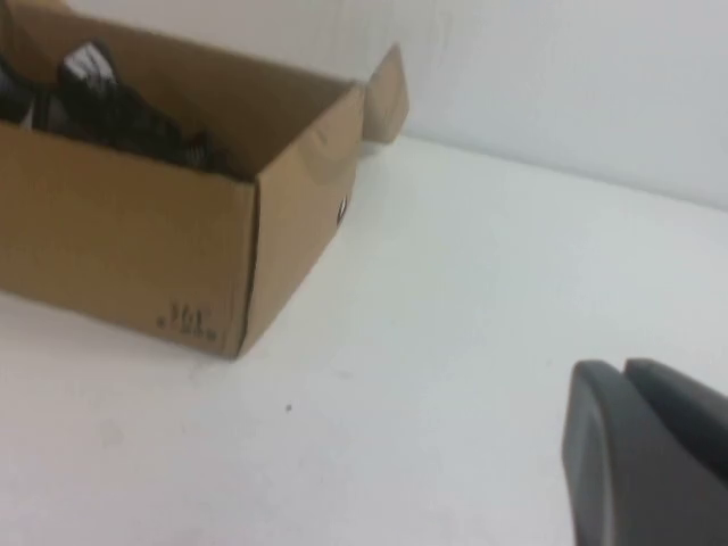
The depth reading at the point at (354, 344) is 46.0 cm.
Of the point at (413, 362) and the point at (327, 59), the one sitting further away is the point at (327, 59).
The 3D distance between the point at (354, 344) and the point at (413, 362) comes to 4.1 cm.
